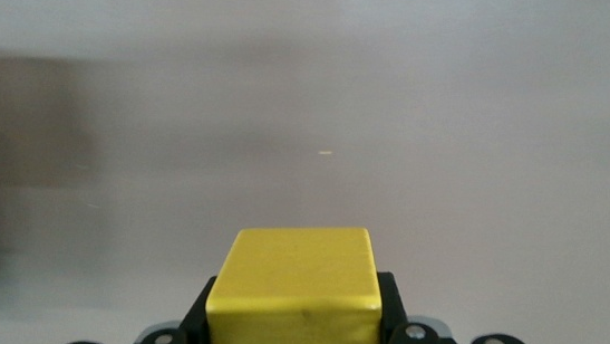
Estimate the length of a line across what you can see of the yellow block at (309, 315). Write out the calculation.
True span ~ 5.0 cm
Opposite edges: (206, 315), (381, 315)
Span in pixels = 381 - 206 = 175 px
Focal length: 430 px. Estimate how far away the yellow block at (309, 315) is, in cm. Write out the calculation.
Depth = focal length * true span / span in pixels = 430 * 5.0 / 175 = 12.3 cm
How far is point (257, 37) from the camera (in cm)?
48.9
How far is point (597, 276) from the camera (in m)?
0.552
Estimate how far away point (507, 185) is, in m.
0.523
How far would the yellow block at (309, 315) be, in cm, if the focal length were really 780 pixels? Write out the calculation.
Depth = focal length * true span / span in pixels = 780 * 5.0 / 175 = 22.3 cm
